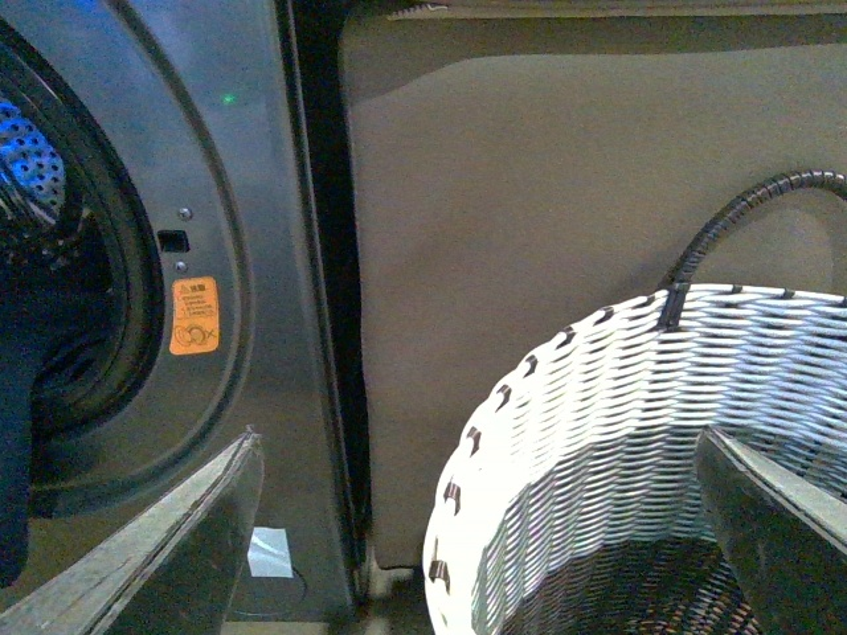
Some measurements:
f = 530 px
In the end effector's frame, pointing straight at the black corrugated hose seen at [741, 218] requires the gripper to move down.
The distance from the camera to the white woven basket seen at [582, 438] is 361 mm.
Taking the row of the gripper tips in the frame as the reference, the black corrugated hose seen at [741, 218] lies above it.
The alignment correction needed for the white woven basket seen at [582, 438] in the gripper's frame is 100 mm right and 179 mm down.
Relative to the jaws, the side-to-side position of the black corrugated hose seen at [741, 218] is 193 mm right.
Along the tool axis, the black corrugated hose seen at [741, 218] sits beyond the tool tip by 245 mm.
